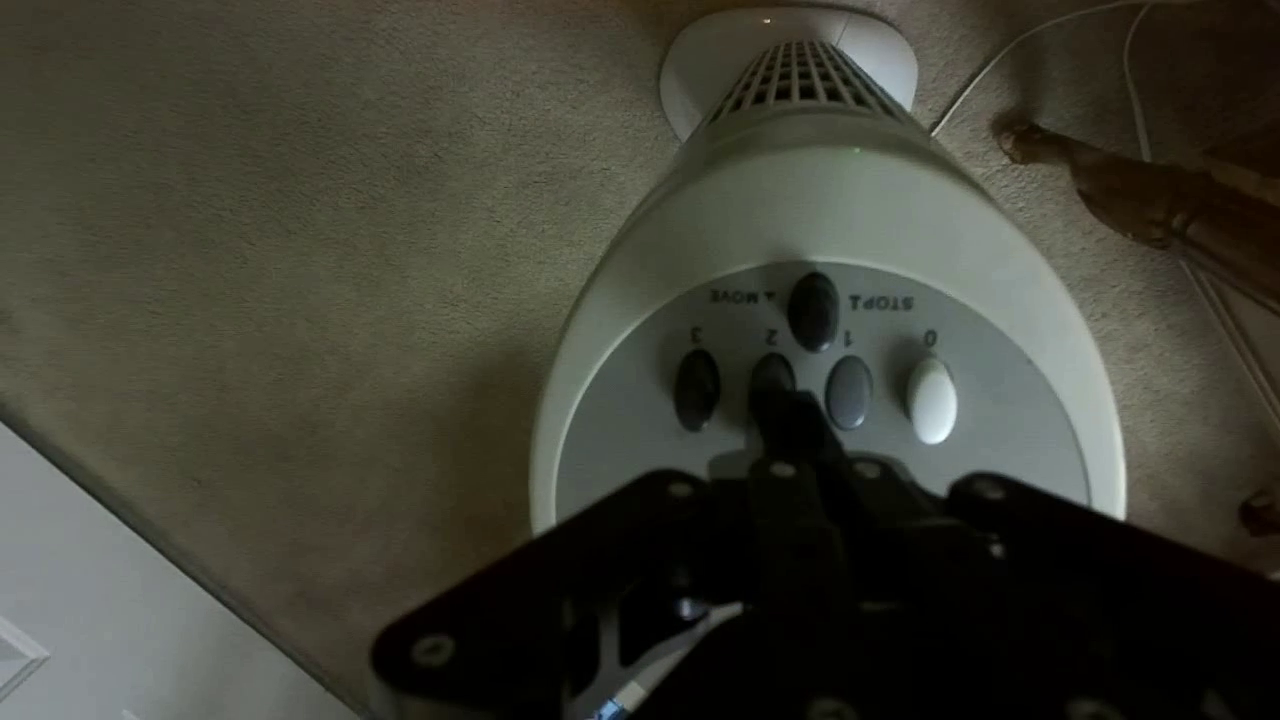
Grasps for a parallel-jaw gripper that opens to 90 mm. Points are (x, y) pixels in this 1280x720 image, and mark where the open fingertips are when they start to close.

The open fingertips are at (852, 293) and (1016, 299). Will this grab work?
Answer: No

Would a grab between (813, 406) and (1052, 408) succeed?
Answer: Yes

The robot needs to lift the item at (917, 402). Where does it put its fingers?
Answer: [[860, 395], [1002, 405]]

